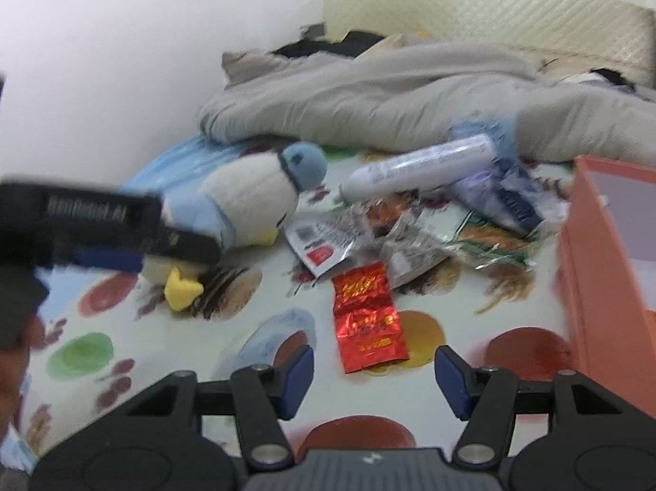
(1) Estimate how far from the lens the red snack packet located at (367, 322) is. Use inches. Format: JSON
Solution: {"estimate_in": 11.7}
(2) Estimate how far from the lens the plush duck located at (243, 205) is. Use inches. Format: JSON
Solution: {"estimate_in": 14.0}
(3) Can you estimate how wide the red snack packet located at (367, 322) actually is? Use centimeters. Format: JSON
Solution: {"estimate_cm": 5.4}
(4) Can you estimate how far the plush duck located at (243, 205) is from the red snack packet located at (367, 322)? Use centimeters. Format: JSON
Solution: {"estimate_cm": 18.5}
